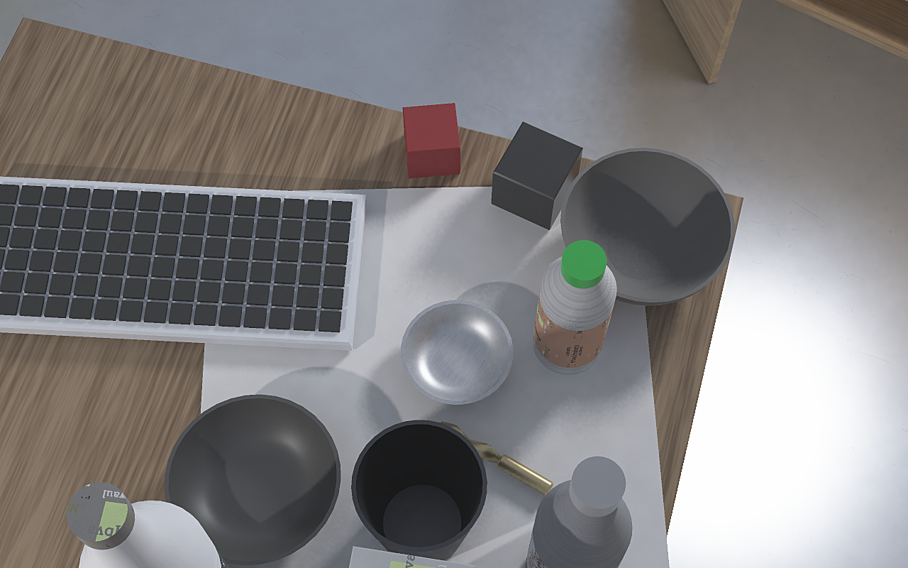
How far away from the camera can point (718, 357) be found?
2.04 metres

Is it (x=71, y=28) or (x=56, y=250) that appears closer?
(x=56, y=250)

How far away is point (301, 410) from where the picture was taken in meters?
0.97

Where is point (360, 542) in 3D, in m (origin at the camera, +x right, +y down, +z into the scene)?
(-0.067, 0.185, 0.959)

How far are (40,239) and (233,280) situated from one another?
15.6 cm

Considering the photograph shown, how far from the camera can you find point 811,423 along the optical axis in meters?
2.00

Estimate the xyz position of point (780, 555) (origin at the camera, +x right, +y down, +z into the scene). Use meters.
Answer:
(0.467, 0.388, 1.912)

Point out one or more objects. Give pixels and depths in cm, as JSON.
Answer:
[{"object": "bowl", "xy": [651, 223], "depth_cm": 106.3}, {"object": "block", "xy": [535, 175], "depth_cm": 102.6}]

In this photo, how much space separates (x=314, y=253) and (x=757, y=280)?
120.8 cm

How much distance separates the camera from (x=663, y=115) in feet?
7.29

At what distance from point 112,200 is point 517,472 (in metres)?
0.39

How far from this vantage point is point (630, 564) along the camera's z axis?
0.95m

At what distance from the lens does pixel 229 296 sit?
1021 mm

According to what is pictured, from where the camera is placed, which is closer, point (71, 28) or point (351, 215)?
point (351, 215)

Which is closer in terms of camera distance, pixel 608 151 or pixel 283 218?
pixel 283 218

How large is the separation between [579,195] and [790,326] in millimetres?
1114

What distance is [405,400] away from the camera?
100.4 cm

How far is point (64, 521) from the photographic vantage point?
38.09 inches
